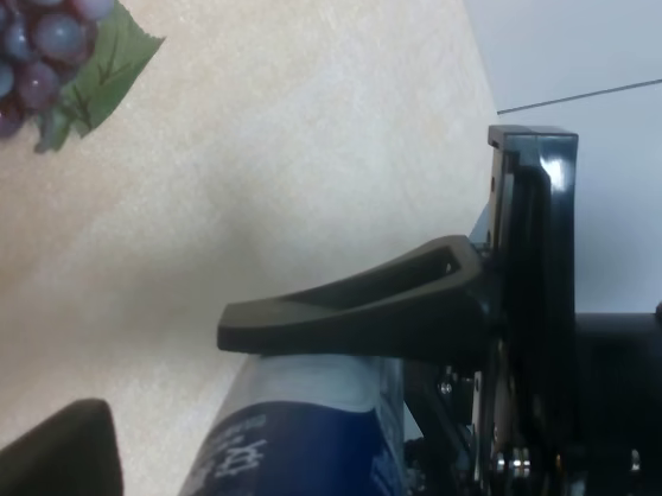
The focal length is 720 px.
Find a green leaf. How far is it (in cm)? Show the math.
Position in the image: (125, 48)
Endpoints: (49, 148), (137, 25)
Span in the image = √((137 - 49)² + (148 - 25)²) = 151 px
Real span ≈ 6.3 cm
Depth = focal length × real span / span in the image = 720 × 6.3 / 151 = 30.0 cm
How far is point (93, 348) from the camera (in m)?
0.32
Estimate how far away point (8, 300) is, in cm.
29.1
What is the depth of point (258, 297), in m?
0.41
